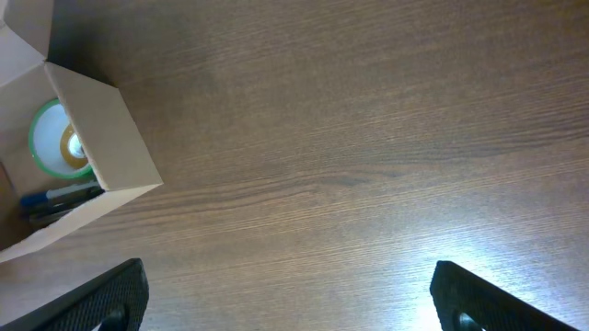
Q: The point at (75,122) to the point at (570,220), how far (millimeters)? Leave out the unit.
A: 522
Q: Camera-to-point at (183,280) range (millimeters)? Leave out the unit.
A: 367
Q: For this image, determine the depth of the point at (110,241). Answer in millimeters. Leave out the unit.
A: 376
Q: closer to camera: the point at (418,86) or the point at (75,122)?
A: point at (75,122)
